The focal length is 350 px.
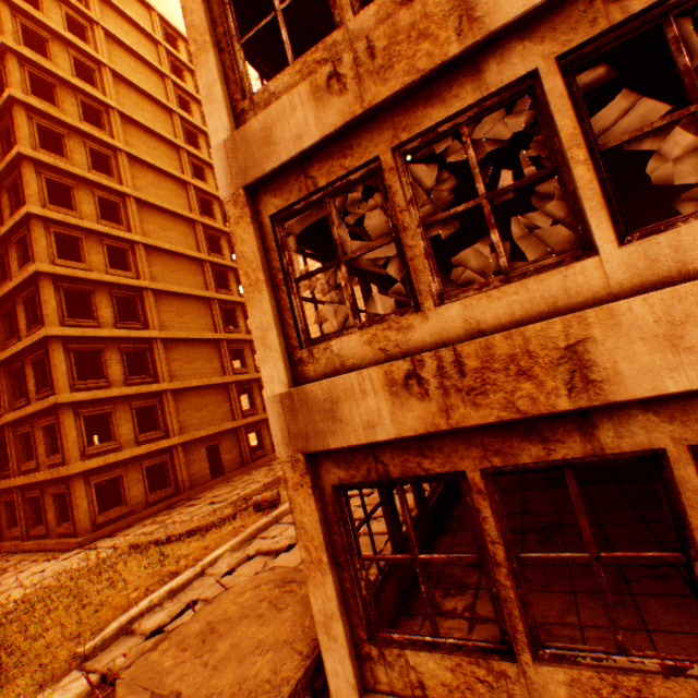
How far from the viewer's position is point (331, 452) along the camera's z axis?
3613 mm

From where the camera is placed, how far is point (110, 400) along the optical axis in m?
17.5

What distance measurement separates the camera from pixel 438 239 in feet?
25.7

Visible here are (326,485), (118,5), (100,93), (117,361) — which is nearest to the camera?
(326,485)

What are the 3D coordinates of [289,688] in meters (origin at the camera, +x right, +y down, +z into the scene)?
(-0.62, 3.52, 3.62)

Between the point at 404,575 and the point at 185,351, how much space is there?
2079 cm

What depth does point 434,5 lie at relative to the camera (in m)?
2.97

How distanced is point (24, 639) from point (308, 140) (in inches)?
378

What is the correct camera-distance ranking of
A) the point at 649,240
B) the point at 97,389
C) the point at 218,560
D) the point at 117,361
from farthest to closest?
1. the point at 117,361
2. the point at 97,389
3. the point at 218,560
4. the point at 649,240

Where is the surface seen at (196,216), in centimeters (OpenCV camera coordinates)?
(-1118, -974, 2564)

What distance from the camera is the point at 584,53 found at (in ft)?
8.72

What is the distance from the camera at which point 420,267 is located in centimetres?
318

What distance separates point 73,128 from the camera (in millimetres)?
19344

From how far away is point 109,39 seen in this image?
23.4 meters

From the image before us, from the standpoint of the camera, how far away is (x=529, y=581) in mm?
4441

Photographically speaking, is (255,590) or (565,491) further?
(565,491)

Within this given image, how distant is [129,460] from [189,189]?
19.5m

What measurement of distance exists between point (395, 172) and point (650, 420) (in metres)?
2.86

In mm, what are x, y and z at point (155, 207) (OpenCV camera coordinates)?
(-12749, -9301, 22984)

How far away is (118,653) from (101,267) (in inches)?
740

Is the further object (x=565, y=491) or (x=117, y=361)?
(x=117, y=361)

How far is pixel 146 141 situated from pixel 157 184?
3.19 m
